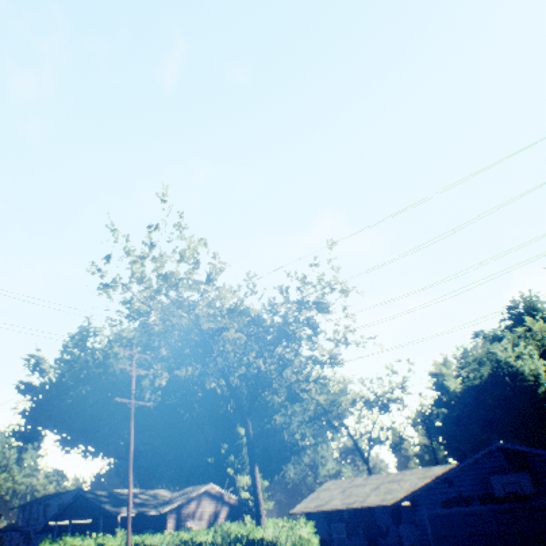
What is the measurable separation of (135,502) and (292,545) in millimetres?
25485

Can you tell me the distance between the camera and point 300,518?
39.4m

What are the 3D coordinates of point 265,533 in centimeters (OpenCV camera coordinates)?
(-35, 1020, 1591)

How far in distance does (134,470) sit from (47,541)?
5456cm

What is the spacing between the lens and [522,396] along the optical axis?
160ft

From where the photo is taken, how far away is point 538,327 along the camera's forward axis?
64.3 m

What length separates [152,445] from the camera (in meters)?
61.8

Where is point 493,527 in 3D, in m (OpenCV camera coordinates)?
(10.27, 12.15, 20.33)

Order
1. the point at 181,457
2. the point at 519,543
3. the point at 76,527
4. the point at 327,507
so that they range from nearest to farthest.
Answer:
the point at 519,543, the point at 327,507, the point at 76,527, the point at 181,457

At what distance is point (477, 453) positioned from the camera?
21374 millimetres

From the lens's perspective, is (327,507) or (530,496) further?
(327,507)

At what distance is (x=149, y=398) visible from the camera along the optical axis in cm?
5996

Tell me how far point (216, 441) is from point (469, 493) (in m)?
46.0

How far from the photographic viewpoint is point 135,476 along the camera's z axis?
73.6 m

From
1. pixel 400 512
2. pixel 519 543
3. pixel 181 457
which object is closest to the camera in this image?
pixel 519 543

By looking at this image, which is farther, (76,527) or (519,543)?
(76,527)

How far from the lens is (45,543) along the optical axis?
24928 mm

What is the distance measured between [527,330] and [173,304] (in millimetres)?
52310

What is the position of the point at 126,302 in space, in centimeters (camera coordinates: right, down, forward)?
(-1352, 291, 3812)

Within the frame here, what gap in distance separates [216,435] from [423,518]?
43.6m

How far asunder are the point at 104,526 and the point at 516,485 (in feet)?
123

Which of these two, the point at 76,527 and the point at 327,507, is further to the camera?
the point at 76,527

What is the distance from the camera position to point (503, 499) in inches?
808
